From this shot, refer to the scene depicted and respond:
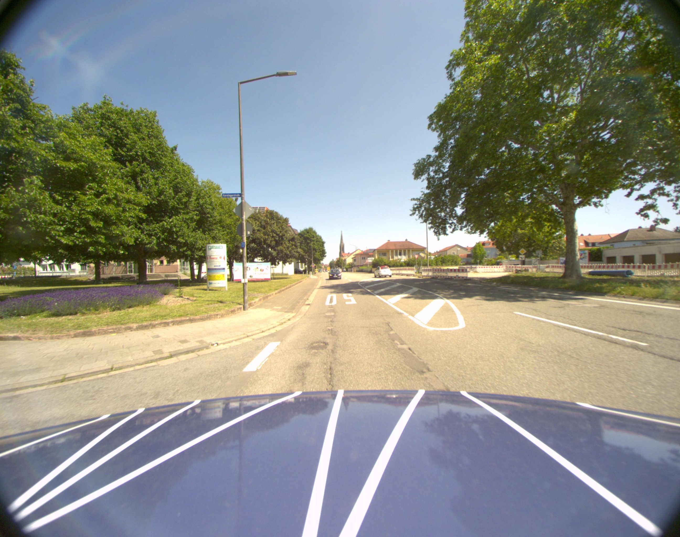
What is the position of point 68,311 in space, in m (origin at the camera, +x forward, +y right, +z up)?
(6.94, -7.92, -1.17)

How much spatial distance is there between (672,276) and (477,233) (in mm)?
10982

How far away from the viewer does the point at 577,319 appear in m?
6.55

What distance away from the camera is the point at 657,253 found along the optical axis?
29189 millimetres

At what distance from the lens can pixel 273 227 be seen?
1201 inches

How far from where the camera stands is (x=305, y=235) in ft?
201

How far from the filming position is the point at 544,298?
10.1m

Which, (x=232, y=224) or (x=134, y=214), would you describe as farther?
(x=232, y=224)

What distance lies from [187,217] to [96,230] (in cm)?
670

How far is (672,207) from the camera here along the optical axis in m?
13.0

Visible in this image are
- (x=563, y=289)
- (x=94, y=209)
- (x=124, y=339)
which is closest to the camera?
(x=124, y=339)

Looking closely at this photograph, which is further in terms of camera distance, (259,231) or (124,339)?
(259,231)

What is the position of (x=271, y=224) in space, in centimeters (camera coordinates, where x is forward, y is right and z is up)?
(3028, -883, 599)

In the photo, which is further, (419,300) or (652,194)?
(652,194)

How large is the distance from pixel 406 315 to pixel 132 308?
928 centimetres

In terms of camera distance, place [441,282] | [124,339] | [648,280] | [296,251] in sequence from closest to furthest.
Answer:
[124,339]
[648,280]
[441,282]
[296,251]

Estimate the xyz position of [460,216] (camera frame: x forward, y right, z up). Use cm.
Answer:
(1721, 859, 392)

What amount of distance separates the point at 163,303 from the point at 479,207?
57.2ft

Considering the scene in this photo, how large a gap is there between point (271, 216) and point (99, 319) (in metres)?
28.9

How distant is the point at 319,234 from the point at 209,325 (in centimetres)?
5991

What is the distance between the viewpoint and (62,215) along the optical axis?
921 centimetres

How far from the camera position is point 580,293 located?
10.5 m

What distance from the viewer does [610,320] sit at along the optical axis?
6.31m
